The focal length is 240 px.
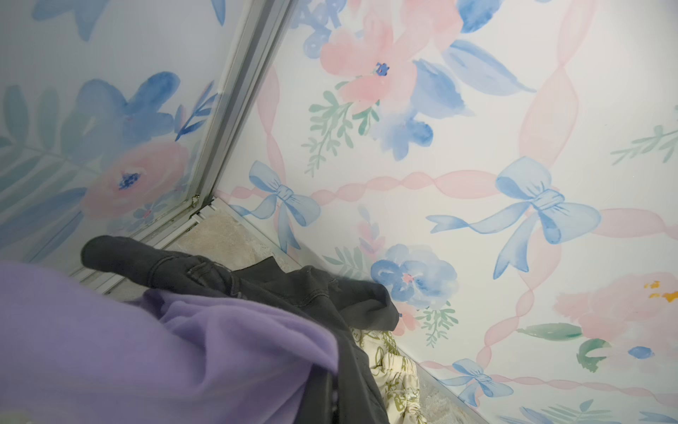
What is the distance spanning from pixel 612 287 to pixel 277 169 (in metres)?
0.536

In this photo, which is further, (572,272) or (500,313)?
(500,313)

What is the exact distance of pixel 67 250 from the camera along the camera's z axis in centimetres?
27.5

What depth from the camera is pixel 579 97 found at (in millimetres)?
254

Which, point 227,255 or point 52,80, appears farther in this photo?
point 227,255

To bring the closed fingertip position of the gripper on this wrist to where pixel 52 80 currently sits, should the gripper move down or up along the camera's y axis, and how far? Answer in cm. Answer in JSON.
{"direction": "up", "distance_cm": 13.5}

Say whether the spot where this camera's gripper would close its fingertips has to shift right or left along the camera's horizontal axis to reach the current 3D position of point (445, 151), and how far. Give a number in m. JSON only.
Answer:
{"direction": "right", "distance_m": 0.150}

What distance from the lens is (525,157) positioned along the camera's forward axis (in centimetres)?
29.6

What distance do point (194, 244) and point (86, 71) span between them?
0.837ft

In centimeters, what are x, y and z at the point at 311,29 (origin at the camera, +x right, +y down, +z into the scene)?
(-2.7, -21.3, 28.9)

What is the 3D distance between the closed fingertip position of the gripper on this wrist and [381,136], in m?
0.290

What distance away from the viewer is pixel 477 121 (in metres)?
0.290

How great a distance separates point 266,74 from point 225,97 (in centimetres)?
6.5

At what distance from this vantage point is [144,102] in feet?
0.761

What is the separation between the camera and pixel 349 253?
1.479ft

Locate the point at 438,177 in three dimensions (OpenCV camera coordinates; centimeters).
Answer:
(14.8, -5.1, 33.7)

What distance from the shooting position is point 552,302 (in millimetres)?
385

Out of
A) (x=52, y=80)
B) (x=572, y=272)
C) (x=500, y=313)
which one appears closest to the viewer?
(x=52, y=80)

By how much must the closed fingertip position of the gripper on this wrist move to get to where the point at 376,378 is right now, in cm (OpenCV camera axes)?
(6.8, 18.7, 27.9)

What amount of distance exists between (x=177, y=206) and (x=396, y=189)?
0.395 m

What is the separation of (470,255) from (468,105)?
0.218 metres

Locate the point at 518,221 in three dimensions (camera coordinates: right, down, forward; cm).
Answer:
(26.3, 0.6, 33.6)

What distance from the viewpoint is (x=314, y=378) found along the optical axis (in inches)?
2.83

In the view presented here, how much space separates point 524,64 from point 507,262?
260mm

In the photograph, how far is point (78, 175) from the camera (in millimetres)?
222

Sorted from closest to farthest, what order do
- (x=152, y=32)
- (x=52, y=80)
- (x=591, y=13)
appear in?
(x=52, y=80), (x=152, y=32), (x=591, y=13)

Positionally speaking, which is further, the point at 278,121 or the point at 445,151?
the point at 278,121
